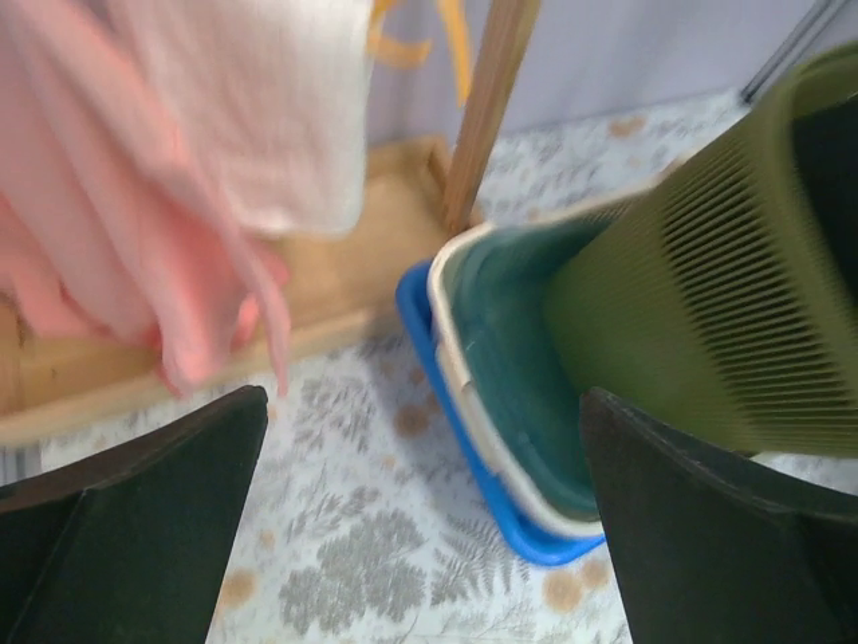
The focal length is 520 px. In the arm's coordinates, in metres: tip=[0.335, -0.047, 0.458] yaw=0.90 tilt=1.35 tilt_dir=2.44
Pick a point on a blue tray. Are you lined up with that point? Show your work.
Blue tray: at (538, 546)
Spot straight below the gripper: (368, 538)
Offset right in the picture ≈ 0.140 m
Offset up in the picture ≈ -0.015 m
Picture right, in the arm's axes = (cos(yaw), sin(yaw)) = (cos(0.90), sin(0.90)) = (0.622, 0.783)
Picture up, in the arm's axes = (-sin(yaw), cos(yaw)) = (-0.783, 0.622)
Move = offset right × picture right + offset up × picture up = 0.140 × (0.622, 0.783) + (-0.015) × (-0.783, 0.622) = (0.099, 0.100) m
Target = tip + move = (0.335, -0.047) + (0.099, 0.100) = (0.434, 0.053) m
Distance to move = √(0.099² + 0.100²) = 0.141 m
Lined up (within 0.02 m)? 0.141 ≥ 0.02, so no
